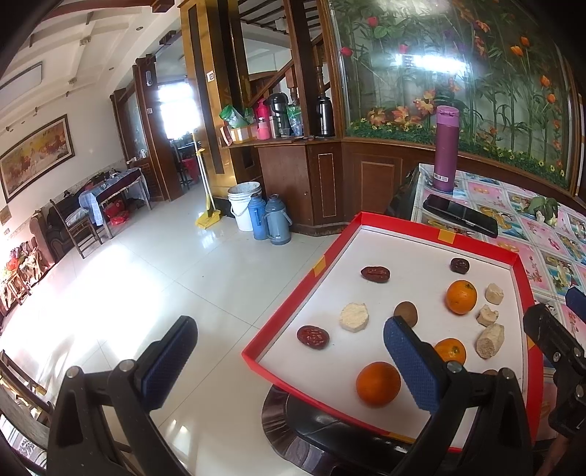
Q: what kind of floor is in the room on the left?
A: shiny pale tiles
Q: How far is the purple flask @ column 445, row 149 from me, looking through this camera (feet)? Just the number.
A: 1.3
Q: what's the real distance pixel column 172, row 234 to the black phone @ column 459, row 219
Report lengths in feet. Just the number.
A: 7.9
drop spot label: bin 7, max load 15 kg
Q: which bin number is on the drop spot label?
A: The label says bin 7.
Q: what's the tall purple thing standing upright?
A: It's a purple flask or drink bottle.
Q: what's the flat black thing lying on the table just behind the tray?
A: It looks like a black phone lying flat.
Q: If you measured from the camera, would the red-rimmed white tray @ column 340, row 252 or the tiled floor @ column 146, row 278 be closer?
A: red-rimmed white tray
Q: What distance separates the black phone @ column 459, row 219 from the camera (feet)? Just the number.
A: 1.1
